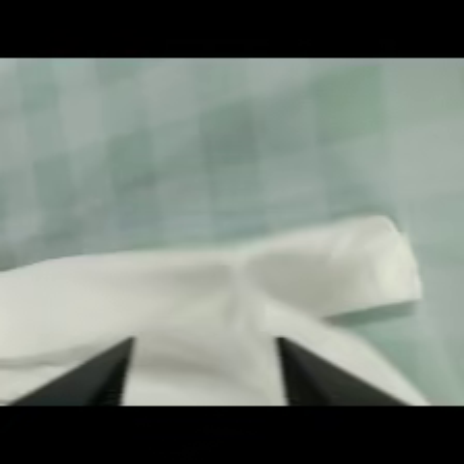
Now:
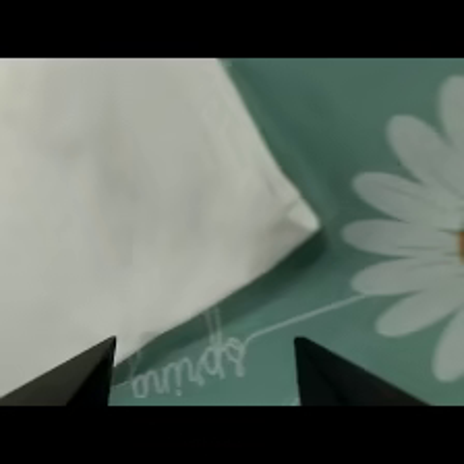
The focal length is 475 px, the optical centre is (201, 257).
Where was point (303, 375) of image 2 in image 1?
on the gripper
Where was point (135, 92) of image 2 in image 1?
out of view
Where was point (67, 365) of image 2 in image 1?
on the gripper
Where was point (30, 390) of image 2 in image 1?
on the gripper
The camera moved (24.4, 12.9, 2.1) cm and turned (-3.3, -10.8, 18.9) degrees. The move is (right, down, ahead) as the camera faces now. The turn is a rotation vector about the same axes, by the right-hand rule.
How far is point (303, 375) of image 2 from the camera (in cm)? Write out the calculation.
In image 1: it moves with the camera, so can't triangulate
Depth by eye ≈ 18.4 cm
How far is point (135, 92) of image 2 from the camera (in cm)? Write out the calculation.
In image 1: out of view, so can't triangulate
Depth by eye ≈ 24.1 cm
